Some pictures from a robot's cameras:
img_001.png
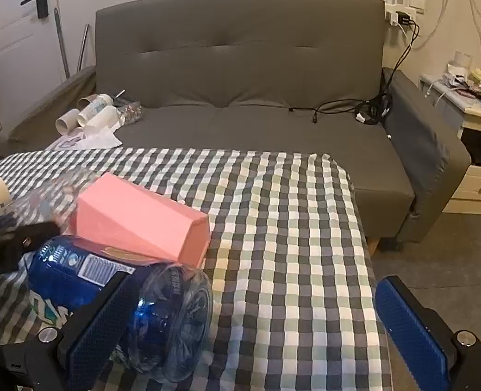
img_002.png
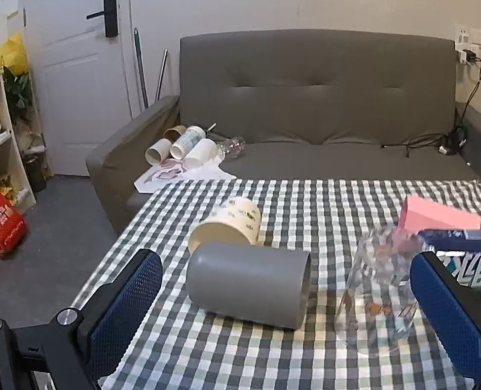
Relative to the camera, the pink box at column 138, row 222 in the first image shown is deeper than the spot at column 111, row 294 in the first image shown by 10.2 cm.
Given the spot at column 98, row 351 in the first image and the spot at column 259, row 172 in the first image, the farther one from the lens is the spot at column 259, row 172 in the first image.
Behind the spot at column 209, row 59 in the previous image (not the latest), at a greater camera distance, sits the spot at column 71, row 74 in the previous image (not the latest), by 21.8 cm.
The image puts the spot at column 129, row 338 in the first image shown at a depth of 11.4 cm.
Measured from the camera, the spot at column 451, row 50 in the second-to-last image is 83.3 cm away.
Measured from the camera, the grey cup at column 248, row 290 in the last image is 23.5 cm away.
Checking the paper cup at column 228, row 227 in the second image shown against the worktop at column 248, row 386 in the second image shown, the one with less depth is the worktop.
